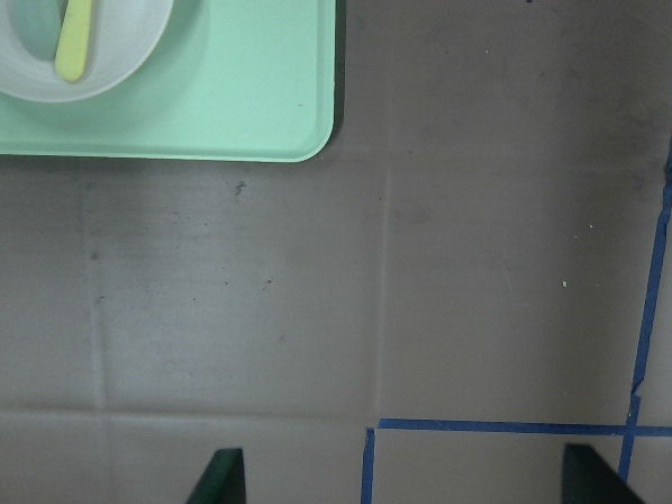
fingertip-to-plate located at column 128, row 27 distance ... 40 centimetres
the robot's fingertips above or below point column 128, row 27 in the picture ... below
